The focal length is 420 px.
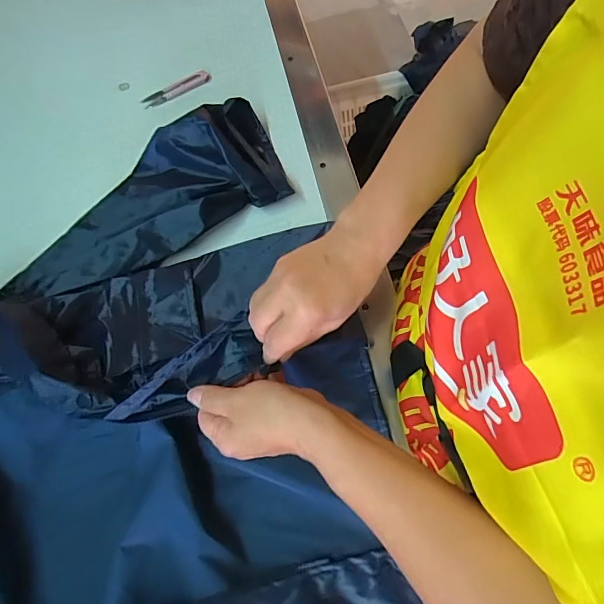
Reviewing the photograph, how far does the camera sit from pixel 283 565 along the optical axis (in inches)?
15.81

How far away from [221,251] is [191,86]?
0.949 feet

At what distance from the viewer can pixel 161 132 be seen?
503mm

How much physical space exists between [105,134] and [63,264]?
22.4 centimetres

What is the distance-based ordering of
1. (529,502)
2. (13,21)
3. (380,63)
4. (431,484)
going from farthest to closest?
(380,63) > (13,21) > (431,484) > (529,502)

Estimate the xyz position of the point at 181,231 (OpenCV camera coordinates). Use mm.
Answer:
(-137, -84, 489)

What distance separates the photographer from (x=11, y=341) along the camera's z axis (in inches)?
16.56

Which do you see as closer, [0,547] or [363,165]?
[0,547]

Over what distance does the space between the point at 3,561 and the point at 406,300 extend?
0.432 m

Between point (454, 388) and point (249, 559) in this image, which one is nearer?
point (454, 388)

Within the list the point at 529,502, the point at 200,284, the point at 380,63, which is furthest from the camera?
the point at 380,63

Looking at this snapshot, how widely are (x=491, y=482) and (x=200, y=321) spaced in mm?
305

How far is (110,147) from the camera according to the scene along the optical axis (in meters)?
0.601

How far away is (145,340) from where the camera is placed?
436mm

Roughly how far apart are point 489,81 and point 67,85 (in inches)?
24.64

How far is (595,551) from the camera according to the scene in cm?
16.4

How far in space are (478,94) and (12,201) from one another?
24.10 inches

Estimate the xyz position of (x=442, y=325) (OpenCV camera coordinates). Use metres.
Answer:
(0.088, 0.013, 0.255)

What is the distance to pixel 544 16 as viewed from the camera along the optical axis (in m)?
0.228

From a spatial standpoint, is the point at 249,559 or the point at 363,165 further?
the point at 363,165

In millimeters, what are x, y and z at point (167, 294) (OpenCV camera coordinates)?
(-140, -11, 459)

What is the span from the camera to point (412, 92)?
1.093 metres

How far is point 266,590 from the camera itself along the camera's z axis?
392 mm
